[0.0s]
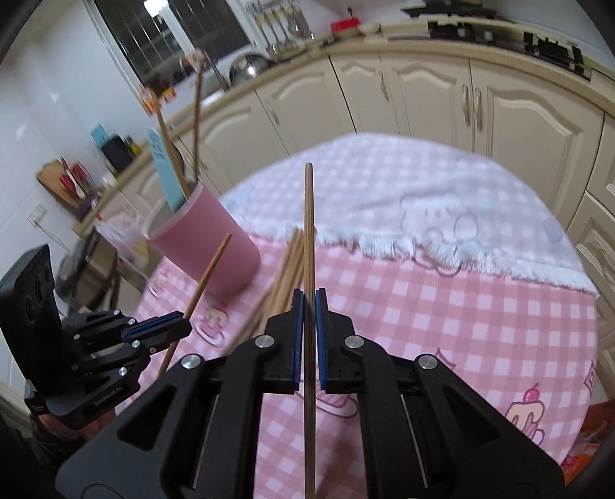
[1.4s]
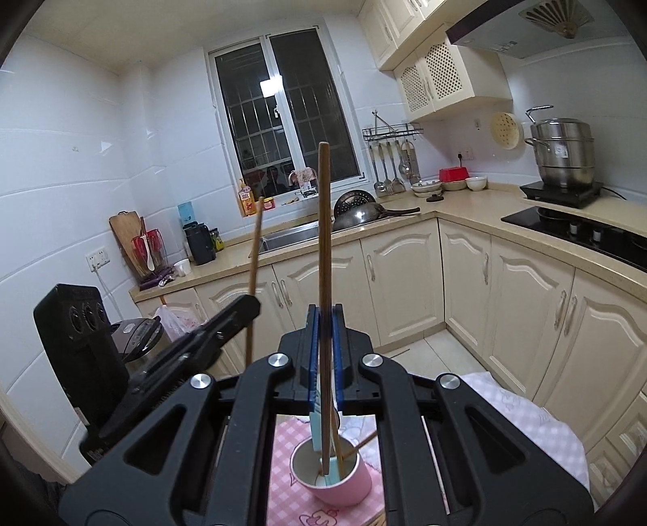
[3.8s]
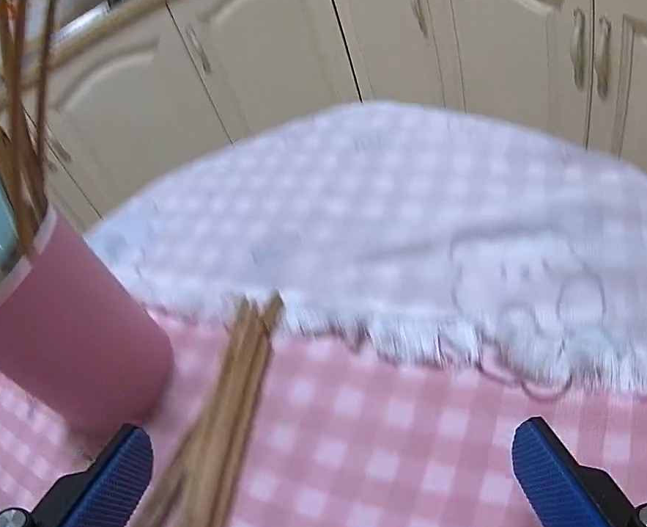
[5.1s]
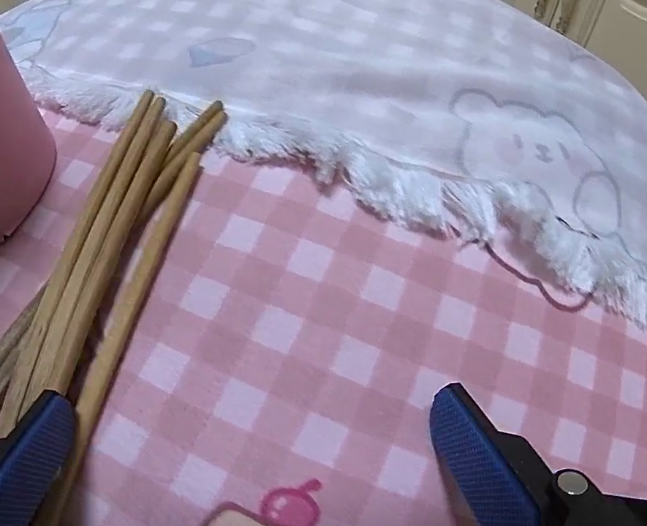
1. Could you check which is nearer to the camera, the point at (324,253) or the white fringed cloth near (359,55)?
The point at (324,253).
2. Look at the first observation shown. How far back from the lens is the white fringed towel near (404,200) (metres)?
0.236 m.
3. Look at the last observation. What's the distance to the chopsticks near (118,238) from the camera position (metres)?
0.128 m.
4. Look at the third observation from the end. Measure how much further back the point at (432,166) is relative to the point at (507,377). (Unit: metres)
0.926 m.
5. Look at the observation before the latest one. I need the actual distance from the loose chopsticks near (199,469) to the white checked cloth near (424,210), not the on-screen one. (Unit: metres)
0.187 m.
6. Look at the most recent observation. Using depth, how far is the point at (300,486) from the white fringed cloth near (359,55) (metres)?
0.175 m.
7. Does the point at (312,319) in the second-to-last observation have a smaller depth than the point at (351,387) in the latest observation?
No.
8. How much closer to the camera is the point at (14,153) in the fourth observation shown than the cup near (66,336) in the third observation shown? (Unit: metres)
0.051 m.
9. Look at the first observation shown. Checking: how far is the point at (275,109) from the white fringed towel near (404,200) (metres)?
1.063 m.
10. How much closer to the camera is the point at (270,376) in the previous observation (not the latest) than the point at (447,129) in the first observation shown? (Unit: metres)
0.447 m.
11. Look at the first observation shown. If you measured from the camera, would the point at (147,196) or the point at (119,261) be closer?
The point at (119,261).
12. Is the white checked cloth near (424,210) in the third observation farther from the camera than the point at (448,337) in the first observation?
Yes.
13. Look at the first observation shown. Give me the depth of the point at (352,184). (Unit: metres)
0.284 m.
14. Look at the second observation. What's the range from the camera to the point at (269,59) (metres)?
1.430 m.
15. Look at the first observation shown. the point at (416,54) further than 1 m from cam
No.
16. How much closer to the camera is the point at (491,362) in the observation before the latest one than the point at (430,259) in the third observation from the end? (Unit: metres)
1.069 m.
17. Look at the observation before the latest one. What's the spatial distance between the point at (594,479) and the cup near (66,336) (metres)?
0.201 m.
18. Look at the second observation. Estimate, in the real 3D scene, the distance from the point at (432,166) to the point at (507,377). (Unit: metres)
1.517 m.
